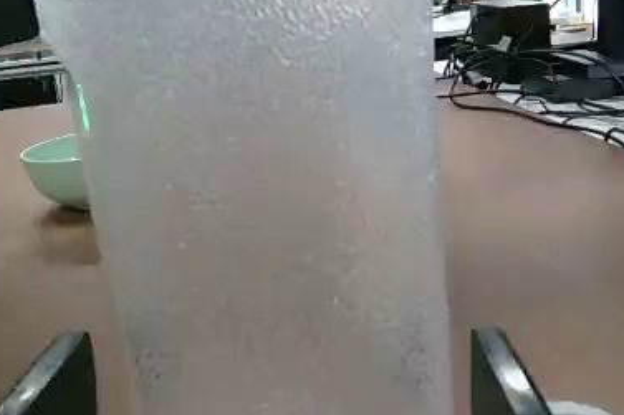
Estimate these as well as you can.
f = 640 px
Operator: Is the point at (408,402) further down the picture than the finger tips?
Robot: yes
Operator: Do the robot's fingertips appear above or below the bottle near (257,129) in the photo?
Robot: below
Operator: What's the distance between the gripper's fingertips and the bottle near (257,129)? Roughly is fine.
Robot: 6 centimeters
